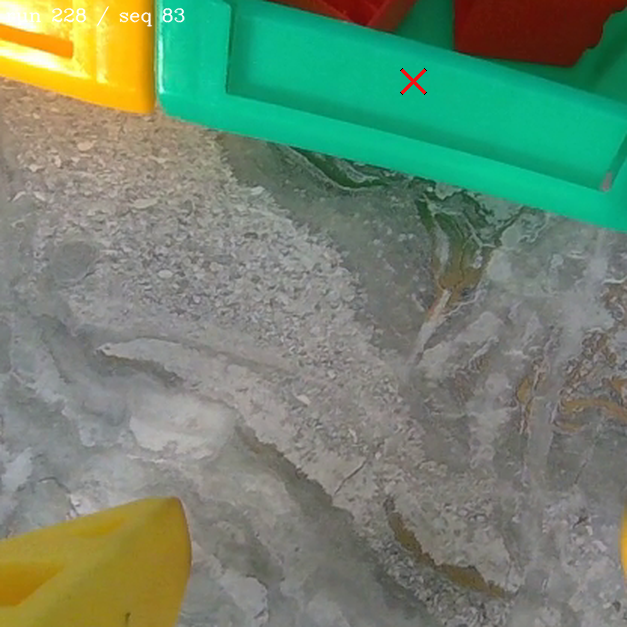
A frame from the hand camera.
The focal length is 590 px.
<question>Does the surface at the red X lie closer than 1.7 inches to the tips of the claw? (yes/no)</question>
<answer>No</answer>
